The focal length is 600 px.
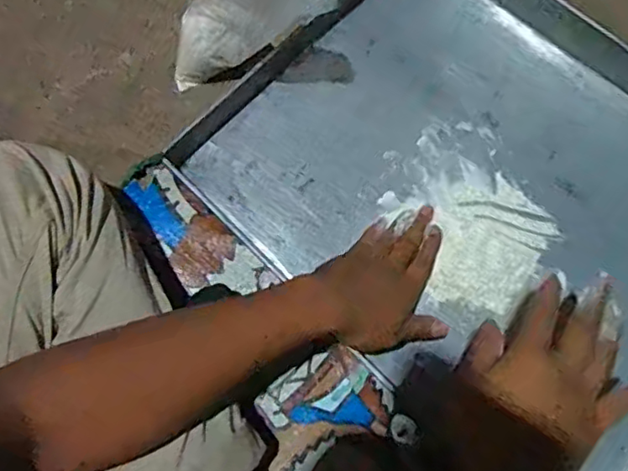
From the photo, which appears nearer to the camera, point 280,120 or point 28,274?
point 28,274

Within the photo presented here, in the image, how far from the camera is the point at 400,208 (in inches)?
24.24

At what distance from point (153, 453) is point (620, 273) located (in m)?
0.47

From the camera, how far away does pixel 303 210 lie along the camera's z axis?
61.6 centimetres

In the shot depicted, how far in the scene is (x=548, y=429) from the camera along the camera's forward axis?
0.41m

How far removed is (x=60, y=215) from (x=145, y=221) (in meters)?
0.16

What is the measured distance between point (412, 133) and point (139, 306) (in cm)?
34.3

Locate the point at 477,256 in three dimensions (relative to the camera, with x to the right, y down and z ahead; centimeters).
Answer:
(15.5, 1.9, 60.9)

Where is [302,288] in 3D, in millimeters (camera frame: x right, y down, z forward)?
(-11, 41, 479)

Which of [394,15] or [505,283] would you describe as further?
[394,15]

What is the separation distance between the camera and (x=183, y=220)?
0.59 meters

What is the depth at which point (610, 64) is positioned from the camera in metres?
0.66

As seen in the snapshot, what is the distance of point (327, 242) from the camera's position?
0.60 m

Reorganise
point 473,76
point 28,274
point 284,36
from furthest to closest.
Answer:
1. point 473,76
2. point 284,36
3. point 28,274

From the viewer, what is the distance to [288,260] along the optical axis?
1.949ft

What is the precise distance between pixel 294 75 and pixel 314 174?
0.368ft

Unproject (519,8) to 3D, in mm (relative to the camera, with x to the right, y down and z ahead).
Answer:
(220, -248, 672)

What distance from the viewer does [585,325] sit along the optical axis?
44.4 centimetres

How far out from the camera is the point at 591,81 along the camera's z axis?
666 mm

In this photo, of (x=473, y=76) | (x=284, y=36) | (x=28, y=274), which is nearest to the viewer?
(x=28, y=274)

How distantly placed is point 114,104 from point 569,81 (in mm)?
495

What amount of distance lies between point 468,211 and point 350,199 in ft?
0.38

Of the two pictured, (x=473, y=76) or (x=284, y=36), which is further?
(x=473, y=76)
